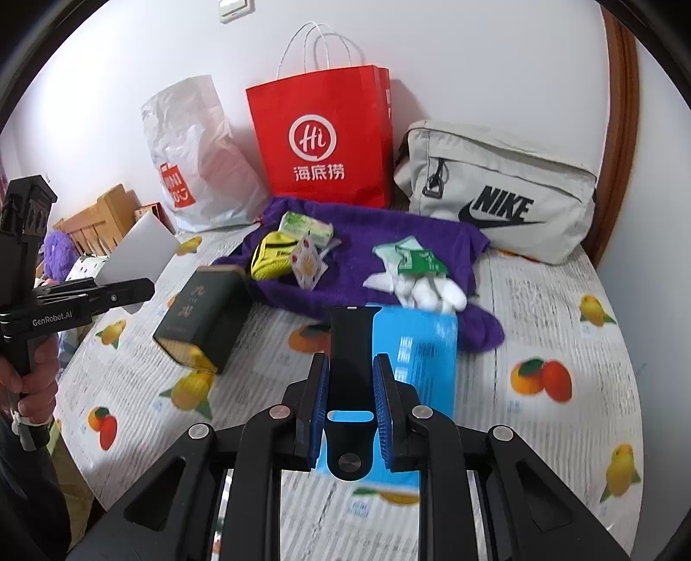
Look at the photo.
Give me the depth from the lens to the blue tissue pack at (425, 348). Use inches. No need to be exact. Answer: I'd estimate 8in.
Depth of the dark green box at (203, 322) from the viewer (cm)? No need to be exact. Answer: About 25cm from the camera.
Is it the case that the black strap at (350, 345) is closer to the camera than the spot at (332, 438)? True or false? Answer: False.
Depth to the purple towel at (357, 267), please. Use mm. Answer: Close to 367mm.
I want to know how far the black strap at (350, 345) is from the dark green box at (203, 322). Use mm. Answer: About 190mm, straight-line.
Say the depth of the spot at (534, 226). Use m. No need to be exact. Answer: About 0.33m from the camera.
